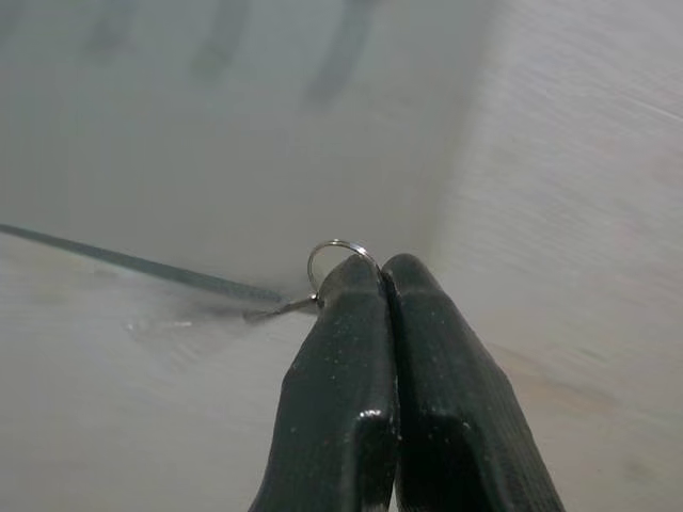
Could you check which is nearer to the camera, pixel <318, 81> or pixel <330, 352>? Use a full sentence.
Answer: In this photo, of pixel <318, 81> and pixel <330, 352>, the one closer to the camera is pixel <330, 352>.
Check whether the distance from the camera to pixel <439, 361> is below 86 mm. Write 1 for yes and 0 for no.
Answer: 1
distance camera pixel <660, 159>
Tell me briefly.
Answer: From the lens, pixel <660, 159> is about 215 mm away.
Please tell me the depth of pixel <410, 196> as seen from the camera. Tell me briefly.
Answer: The camera is separated from pixel <410, 196> by 236 mm.
What's the distance from my viewpoint to pixel <541, 310>? Tell me briefly.
Answer: The camera depth at pixel <541, 310> is 249 mm.
How far away from the viewer does pixel <139, 306> sit? Tell me briefly.
Answer: Measured from the camera, pixel <139, 306> is 280 mm away.
